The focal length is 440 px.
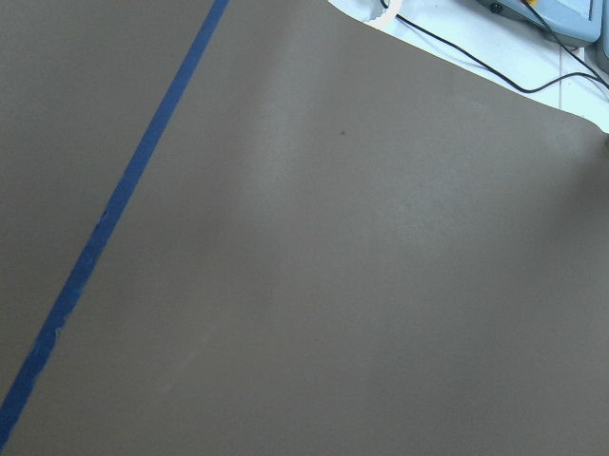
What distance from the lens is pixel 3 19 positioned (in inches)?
11.17

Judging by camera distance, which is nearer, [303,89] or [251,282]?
[251,282]

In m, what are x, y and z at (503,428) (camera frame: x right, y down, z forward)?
(0.125, 0.125, 0.278)

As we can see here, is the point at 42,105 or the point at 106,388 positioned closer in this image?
the point at 106,388

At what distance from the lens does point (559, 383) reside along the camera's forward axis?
0.30 metres

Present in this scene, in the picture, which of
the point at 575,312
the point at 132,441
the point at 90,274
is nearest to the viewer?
the point at 132,441

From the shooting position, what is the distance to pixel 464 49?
562 mm

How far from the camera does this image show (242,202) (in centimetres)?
28.5

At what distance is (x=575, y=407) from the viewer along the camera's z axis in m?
0.30

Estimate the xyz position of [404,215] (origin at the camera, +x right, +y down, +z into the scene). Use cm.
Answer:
(7.1, -1.1, 31.7)

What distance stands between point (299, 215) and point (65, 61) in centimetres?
18.2

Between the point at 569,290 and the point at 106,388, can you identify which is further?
the point at 569,290

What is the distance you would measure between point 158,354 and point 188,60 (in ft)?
0.66

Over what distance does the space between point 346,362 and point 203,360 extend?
0.277ft

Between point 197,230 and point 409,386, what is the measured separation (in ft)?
0.53

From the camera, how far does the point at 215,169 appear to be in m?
0.29

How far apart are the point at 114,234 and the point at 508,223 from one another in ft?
0.92

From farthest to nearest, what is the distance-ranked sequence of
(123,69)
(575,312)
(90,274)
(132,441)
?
(575,312)
(123,69)
(90,274)
(132,441)

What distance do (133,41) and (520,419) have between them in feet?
1.19

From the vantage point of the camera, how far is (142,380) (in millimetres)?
232

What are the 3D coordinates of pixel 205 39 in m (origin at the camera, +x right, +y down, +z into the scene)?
(-0.073, -0.140, 0.323)

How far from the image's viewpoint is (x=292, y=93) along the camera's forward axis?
1.075 feet

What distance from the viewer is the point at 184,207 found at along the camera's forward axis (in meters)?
0.27
